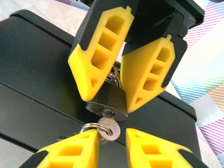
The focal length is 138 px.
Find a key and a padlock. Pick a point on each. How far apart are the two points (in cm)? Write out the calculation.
Key: at (110, 127), depth ≈ 9.3 cm
Padlock: at (106, 102), depth ≈ 9.6 cm
Difference in the image plane ≈ 1.6 cm
Depth difference = 9.6 - 9.3 = 0.3 cm
Distance = sqrt(difference in the image plane^2 + depth difference^2) = sqrt(1.6^2 + 0.3^2) = 1.6 cm
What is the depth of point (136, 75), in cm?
11.1
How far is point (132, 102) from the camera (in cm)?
10.5
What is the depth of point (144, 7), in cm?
10.2
